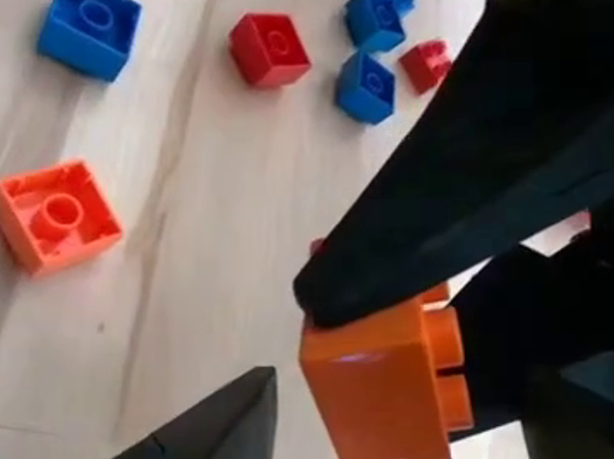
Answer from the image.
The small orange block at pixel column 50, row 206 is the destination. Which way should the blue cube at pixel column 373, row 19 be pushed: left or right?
Left

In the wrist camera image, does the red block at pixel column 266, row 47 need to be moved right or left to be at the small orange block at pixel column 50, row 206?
Left

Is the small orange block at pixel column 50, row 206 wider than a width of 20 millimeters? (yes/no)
Yes

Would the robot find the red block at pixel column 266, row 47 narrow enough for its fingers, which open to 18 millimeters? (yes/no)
No

